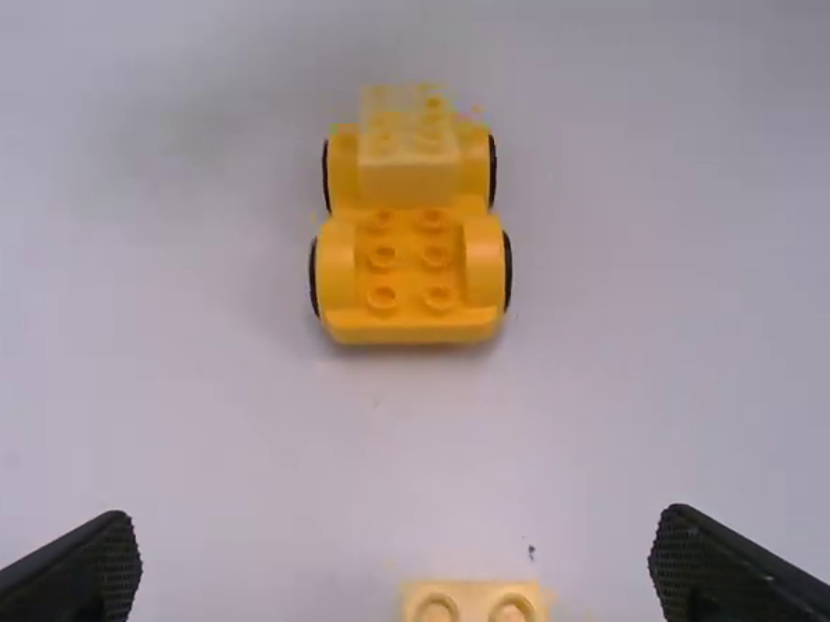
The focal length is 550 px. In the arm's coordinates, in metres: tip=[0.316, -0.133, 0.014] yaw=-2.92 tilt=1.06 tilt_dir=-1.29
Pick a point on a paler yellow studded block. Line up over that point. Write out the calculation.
Paler yellow studded block: at (409, 167)
Spot straight below the gripper: (413, 579)
Error right in the picture ≈ 0.004 m
Error up in the picture ≈ 0.116 m
Picture right, in the arm's axes = (cos(yaw), sin(yaw)) = (cos(-2.92), sin(-2.92)) = (-0.976, -0.220)
Picture up, in the arm's axes = (-sin(yaw), cos(yaw)) = (0.220, -0.976)
Move = error right × picture right + error up × picture up = 0.004 × (-0.976, -0.220) + 0.116 × (0.220, -0.976) = (0.022, -0.114) m
Target = tip + move = (0.316, -0.133) + (0.022, -0.114) = (0.338, -0.247) m
Distance to move = √(0.022² + (-0.114)²) = 0.116 m
Lined up before moving (within 0.02 m)? 0.116 ≥ 0.02, so no
